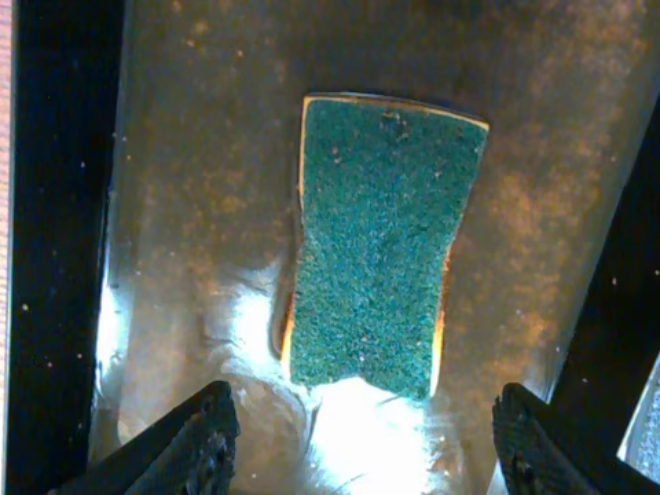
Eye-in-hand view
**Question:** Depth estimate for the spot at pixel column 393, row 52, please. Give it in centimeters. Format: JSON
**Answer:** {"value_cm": 14}

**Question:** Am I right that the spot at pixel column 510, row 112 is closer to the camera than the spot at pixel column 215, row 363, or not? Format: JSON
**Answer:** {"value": true}

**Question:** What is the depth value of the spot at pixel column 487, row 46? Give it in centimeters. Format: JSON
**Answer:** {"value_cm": 14}

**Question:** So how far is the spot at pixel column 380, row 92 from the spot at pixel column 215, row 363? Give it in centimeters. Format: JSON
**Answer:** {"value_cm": 12}

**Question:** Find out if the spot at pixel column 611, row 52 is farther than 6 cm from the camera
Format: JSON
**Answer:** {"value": true}

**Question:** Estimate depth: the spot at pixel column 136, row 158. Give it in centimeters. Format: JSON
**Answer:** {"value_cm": 16}

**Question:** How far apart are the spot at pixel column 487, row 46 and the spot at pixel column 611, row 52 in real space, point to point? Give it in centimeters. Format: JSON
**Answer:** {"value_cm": 4}

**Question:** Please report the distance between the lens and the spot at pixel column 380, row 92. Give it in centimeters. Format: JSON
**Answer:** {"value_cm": 15}

